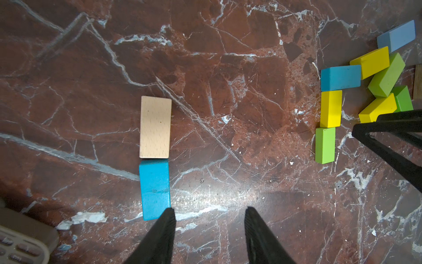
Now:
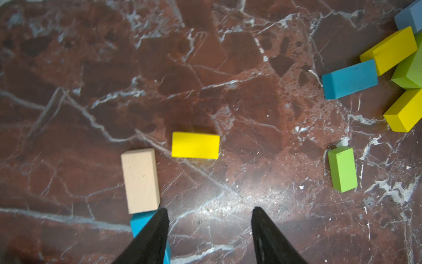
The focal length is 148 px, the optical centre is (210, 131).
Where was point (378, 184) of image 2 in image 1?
[346, 171]
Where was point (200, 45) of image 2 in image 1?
[229, 13]
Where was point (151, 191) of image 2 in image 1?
[165, 138]
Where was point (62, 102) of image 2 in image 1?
[84, 30]
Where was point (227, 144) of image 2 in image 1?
[238, 112]
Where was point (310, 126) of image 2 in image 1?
[306, 111]
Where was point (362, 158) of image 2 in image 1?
[339, 147]
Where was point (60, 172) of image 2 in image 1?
[68, 104]
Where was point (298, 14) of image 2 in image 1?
[311, 12]
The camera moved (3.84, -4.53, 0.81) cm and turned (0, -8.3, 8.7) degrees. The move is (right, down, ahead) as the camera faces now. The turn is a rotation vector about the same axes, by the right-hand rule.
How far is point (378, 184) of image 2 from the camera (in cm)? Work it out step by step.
In image 1: (346, 171)
Lens distortion: small
With the camera's turn undone = (346, 171) rotated by (0, 8.3, -8.7) degrees = (398, 151)
Parallax in y = 151 - 184 = -33 px
Pixels from centre = 151 - 131 = 20 px
Depth = (focal length * move down - pixels from centre * move ahead) / parallax = (148 * (-4.53) - 20 * 0.81) / (-33) = (-670.44 - 16.2) / (-33) = -686.64 / (-33) = 20.8 cm
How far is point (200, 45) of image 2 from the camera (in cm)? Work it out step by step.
In image 1: (229, 13)
Lens distortion: small, but non-square pixels can throw off triangulation
Depth ~ 16.2 cm
